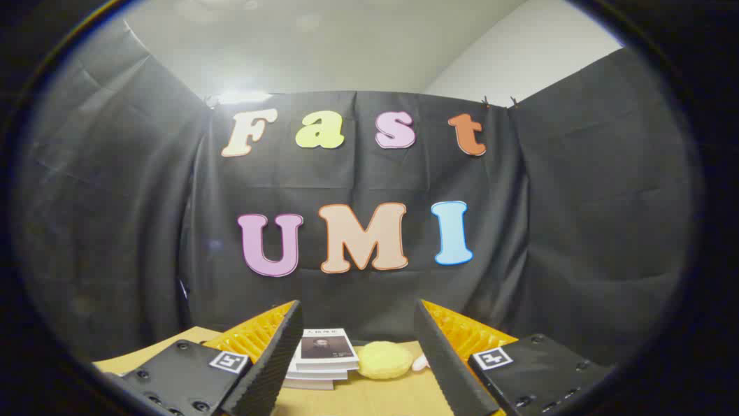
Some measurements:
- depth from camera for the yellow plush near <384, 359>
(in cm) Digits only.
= 49.6
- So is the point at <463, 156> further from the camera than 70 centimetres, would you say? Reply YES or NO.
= YES.
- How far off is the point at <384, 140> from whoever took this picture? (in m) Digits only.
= 1.129
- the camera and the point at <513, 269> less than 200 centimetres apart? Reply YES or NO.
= YES.
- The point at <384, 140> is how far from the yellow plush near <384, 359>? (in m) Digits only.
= 1.080
